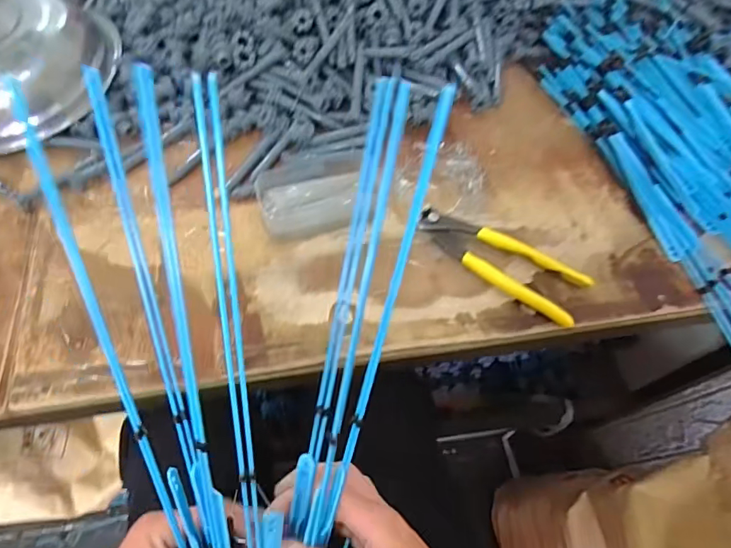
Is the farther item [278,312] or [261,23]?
[261,23]

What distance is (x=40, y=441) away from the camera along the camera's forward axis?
0.69 m

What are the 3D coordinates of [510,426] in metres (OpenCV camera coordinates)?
(0.349, 0.369, 1.188)

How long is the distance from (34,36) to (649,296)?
2.106ft

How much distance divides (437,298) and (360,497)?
0.20m

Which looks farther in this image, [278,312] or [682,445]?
[682,445]

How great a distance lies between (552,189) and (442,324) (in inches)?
8.23

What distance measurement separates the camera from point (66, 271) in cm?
42.1

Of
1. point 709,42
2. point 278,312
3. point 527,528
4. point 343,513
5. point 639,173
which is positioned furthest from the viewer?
point 527,528

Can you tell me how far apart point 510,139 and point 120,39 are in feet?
1.53

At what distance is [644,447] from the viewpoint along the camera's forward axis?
3.501ft

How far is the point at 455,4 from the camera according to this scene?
617 millimetres

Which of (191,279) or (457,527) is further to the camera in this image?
(457,527)

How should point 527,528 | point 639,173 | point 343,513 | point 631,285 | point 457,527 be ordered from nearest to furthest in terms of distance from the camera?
point 343,513
point 631,285
point 639,173
point 527,528
point 457,527

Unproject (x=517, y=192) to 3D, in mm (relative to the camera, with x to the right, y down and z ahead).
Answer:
(157, -85, 513)

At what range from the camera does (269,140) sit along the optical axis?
0.50 m

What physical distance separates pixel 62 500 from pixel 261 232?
1.918 ft

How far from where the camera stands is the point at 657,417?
101.6cm

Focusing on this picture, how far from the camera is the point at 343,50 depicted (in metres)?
0.54

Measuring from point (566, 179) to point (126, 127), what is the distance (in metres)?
0.48

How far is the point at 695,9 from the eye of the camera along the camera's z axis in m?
0.68

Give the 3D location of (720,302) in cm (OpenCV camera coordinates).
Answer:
(32.7, 2.7, 47.0)

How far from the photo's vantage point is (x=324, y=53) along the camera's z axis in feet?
1.77
